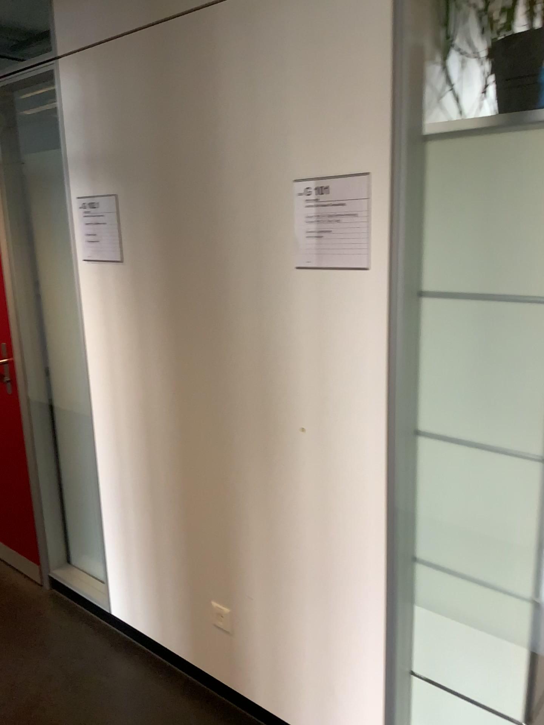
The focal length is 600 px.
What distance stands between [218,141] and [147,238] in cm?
41

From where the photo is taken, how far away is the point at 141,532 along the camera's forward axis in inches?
87.3

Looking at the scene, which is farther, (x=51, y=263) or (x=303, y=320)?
(x=51, y=263)

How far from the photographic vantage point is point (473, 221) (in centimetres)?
132

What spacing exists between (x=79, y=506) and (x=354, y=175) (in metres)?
2.00

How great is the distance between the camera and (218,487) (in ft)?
6.20

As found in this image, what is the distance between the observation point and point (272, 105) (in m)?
1.49

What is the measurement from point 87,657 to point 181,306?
1450 millimetres

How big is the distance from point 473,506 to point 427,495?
114mm

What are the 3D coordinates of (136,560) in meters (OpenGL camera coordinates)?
(-0.51, -0.78, -2.28)

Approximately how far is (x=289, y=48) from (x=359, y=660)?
5.14 ft

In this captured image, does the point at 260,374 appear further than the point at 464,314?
Yes

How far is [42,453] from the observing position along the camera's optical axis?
8.74 ft

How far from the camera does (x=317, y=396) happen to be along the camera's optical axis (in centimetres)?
156

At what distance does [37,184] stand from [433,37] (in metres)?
1.63

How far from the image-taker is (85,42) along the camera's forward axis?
1910 mm

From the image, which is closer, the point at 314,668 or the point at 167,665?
the point at 314,668

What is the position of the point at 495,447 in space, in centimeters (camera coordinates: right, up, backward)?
(52, -21, -139)

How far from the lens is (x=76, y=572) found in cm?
272

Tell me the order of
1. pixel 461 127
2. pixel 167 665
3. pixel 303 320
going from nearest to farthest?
1. pixel 461 127
2. pixel 303 320
3. pixel 167 665

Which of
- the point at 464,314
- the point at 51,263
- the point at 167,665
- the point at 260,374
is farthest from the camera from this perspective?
the point at 51,263

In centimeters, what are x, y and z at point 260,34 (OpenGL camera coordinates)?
(-2, 78, -147)

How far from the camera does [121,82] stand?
184cm
